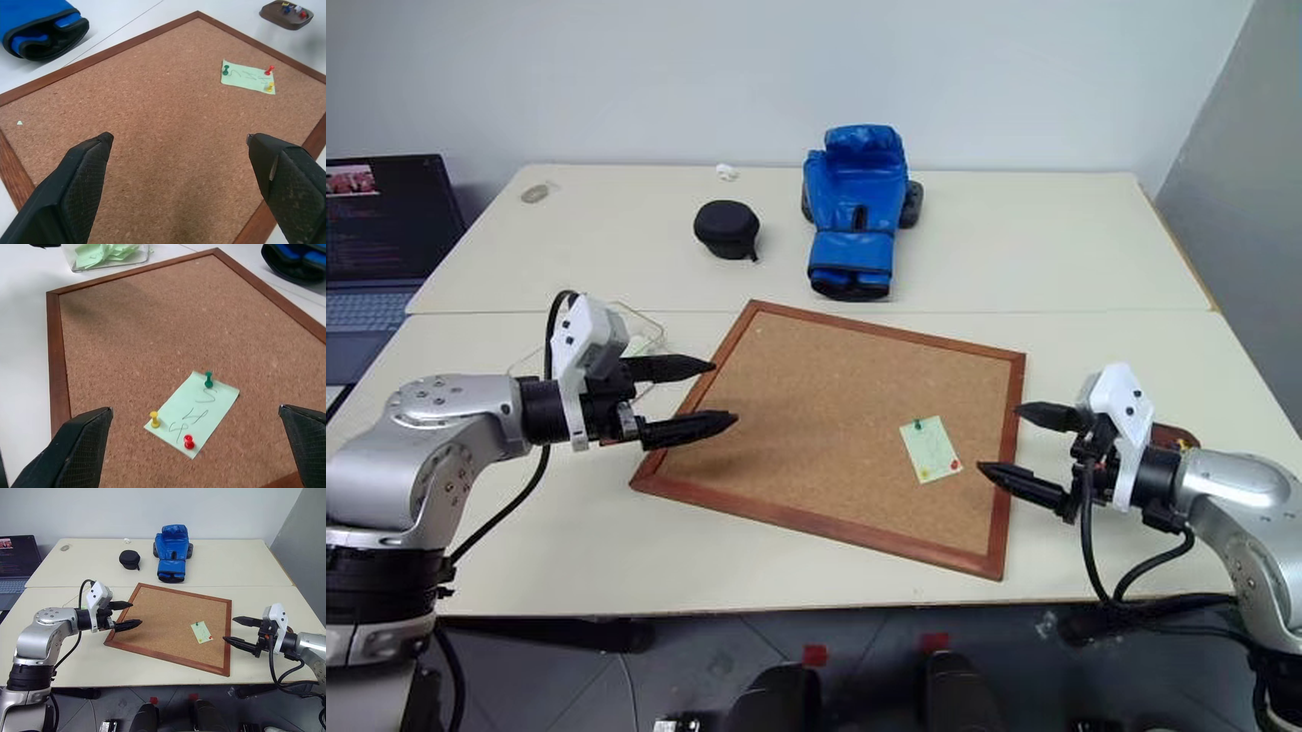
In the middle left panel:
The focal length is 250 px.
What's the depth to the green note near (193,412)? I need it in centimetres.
It's about 20.9 cm away.
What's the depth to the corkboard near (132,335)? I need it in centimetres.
It's about 28.4 cm away.
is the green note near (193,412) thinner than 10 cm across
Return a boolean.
true
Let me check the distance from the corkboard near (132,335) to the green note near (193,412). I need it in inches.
It's about 5.1 in.
